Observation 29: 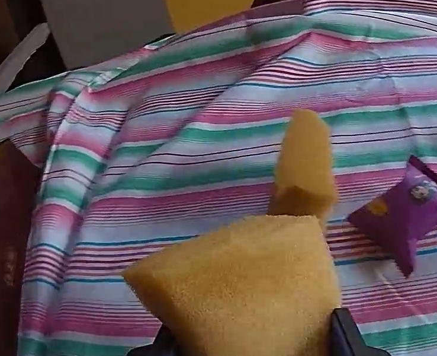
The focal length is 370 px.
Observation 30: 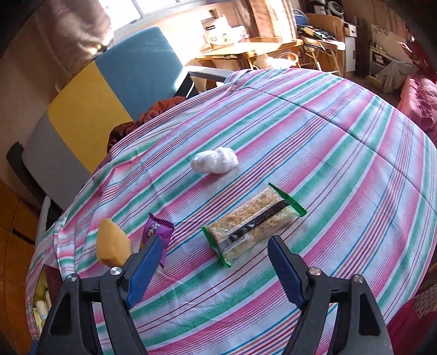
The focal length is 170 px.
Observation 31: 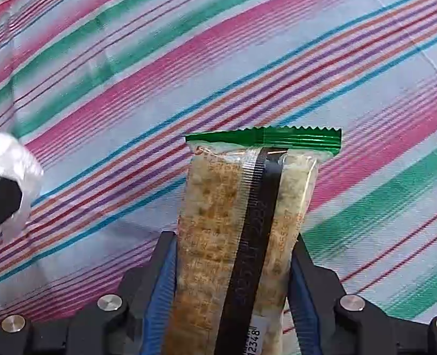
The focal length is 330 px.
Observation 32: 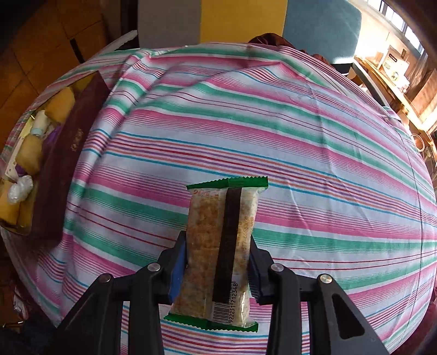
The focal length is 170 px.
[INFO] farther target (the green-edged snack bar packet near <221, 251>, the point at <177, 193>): the point at <177, 193>
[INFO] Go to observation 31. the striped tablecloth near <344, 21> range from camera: 16.0 cm
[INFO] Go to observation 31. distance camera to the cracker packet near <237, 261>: 10.4 cm
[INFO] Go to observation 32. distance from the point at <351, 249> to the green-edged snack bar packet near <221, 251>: 15.9 cm
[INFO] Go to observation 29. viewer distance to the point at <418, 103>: 27.3 cm
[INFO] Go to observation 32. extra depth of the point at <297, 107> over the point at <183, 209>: 5.5 cm
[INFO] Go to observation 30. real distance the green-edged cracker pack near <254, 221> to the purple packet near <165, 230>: 10.6 cm
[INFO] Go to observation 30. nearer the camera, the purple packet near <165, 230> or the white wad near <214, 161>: the purple packet
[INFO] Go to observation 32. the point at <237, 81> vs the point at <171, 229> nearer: the point at <171, 229>
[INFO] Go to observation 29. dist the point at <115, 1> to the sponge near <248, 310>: 96.3 cm
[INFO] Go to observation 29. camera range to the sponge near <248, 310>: 9.2 cm
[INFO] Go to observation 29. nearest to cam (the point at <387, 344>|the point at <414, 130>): the point at <387, 344>
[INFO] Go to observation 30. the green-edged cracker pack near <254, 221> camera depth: 17.2 cm
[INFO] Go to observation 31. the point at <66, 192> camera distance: 17.4 cm
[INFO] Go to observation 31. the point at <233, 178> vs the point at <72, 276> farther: the point at <72, 276>
